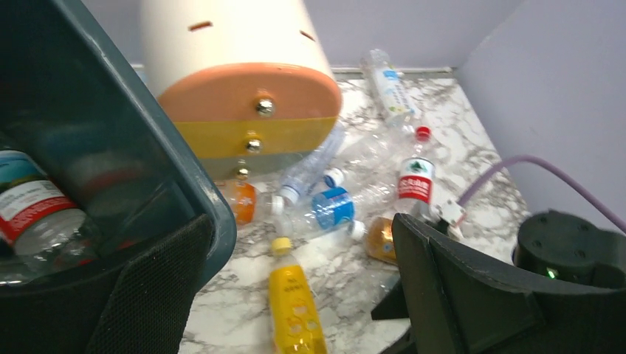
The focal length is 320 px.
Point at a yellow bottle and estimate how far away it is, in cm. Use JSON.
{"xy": [298, 335], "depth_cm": 39.2}
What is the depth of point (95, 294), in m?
0.07
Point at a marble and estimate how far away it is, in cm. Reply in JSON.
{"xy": [351, 278], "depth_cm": 51.3}
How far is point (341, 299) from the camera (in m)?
0.49
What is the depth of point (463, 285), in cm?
8.2
